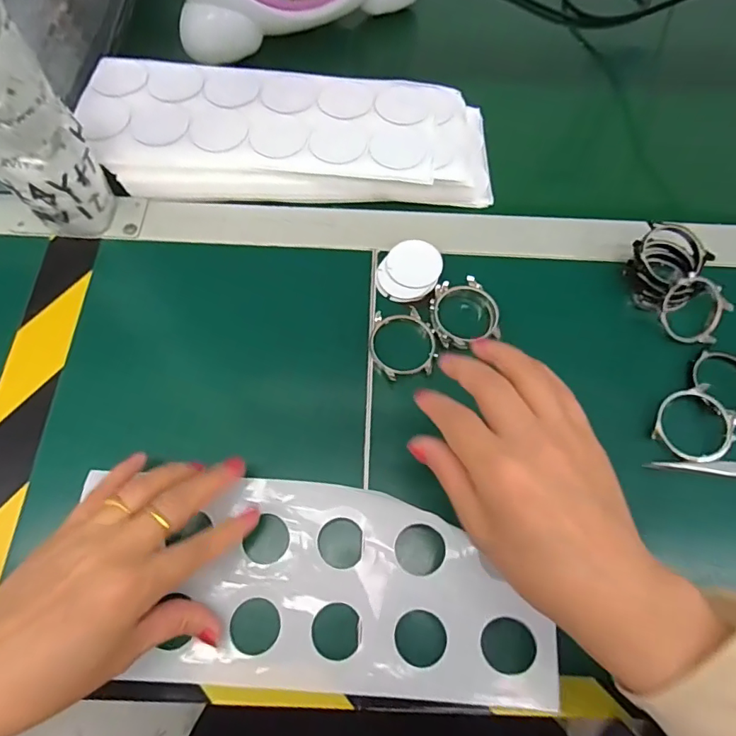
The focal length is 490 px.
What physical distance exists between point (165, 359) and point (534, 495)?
1.152ft

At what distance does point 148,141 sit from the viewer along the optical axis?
0.375 m

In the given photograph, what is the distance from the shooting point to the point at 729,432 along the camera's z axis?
12.63 inches

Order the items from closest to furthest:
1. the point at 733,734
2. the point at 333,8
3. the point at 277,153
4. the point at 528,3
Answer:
1. the point at 733,734
2. the point at 277,153
3. the point at 333,8
4. the point at 528,3

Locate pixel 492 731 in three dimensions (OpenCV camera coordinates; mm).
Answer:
(103, 301, 407)

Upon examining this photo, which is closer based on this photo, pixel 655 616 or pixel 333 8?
pixel 655 616

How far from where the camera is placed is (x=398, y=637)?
10.64 inches

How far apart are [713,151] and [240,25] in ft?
1.650

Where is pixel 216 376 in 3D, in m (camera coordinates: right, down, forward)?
(-0.146, 0.009, 0.475)

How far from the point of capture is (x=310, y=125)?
38.5 cm

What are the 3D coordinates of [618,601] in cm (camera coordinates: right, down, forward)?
(10.1, 9.4, 19.8)

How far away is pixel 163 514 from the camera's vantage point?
0.256m

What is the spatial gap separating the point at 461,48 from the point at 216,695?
0.620m

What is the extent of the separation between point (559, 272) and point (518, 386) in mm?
197

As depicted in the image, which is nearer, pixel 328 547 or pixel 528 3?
pixel 328 547

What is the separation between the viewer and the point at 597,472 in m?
0.224

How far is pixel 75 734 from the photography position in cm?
86.6

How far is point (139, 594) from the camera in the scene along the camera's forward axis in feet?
0.746

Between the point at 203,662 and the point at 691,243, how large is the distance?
42.3 centimetres

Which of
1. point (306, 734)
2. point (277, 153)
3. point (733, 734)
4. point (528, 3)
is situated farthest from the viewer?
point (528, 3)

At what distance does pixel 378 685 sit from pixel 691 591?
16.3 cm

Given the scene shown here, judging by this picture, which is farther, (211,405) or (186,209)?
(211,405)

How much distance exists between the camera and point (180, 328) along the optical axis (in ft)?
1.458
